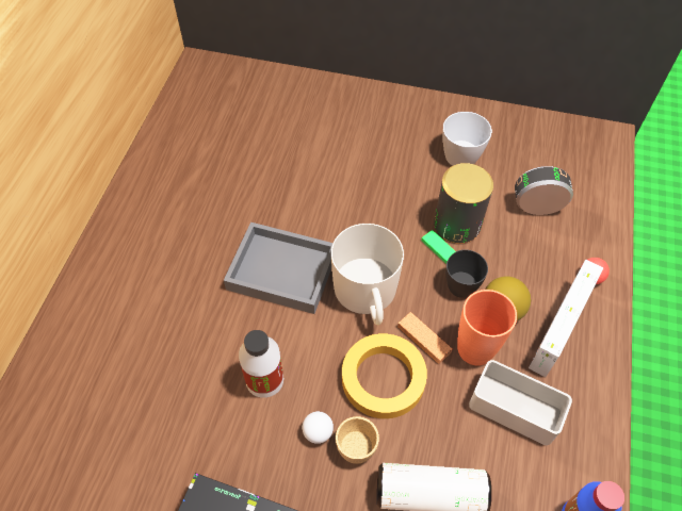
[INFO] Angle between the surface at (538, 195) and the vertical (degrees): 0°
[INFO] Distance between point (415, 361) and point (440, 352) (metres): 0.042m
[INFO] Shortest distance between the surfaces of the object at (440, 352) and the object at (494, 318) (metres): 0.009m
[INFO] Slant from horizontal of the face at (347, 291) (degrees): 88°
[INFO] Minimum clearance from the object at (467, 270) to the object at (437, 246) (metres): 0.009m
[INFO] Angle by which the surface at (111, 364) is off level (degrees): 0°
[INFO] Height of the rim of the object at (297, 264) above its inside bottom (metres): 0.021m
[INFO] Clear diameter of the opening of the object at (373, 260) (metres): 0.097m
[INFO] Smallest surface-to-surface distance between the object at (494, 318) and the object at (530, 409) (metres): 0.008m
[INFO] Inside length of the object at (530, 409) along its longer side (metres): 0.110m
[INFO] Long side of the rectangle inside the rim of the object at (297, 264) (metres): 0.125m
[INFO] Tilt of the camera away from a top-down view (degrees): 33°
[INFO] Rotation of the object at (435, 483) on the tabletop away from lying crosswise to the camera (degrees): 4°
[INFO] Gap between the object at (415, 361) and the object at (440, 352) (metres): 0.014m
